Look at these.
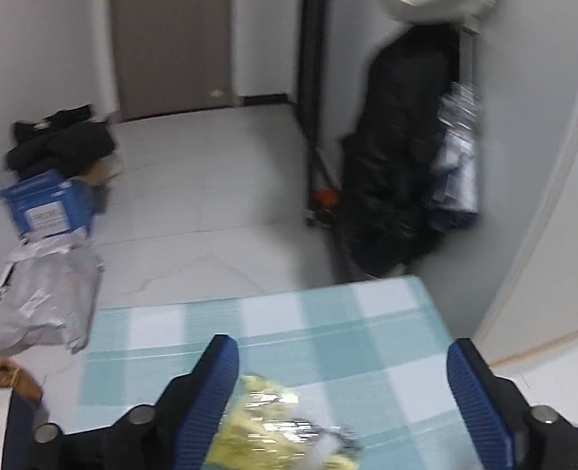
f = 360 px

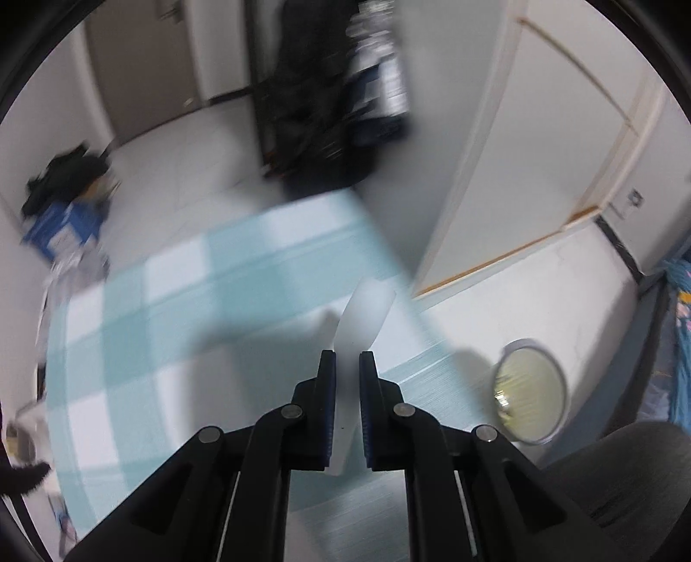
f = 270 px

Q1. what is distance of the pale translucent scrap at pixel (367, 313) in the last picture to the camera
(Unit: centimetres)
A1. 15.4

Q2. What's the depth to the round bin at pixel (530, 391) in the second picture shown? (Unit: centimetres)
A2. 45.9

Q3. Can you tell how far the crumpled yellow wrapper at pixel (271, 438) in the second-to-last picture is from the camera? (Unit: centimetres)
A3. 28.3

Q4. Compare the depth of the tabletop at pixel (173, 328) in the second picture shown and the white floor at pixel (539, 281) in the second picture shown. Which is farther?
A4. white floor

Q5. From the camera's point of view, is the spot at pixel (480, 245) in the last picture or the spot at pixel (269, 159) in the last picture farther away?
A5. spot at pixel (269, 159) in the last picture

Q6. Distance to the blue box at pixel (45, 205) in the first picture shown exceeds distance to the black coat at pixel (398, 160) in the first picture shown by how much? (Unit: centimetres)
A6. 54.0

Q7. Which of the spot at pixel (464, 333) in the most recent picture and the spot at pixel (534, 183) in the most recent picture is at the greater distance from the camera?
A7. spot at pixel (464, 333) in the most recent picture

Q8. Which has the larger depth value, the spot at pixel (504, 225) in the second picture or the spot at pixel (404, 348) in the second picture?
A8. spot at pixel (504, 225) in the second picture

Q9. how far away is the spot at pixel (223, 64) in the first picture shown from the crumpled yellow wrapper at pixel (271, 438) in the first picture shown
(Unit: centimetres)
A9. 234.0

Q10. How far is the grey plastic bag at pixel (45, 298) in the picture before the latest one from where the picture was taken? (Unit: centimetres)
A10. 80.3

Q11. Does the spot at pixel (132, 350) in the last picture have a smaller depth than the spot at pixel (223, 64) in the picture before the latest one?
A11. Yes

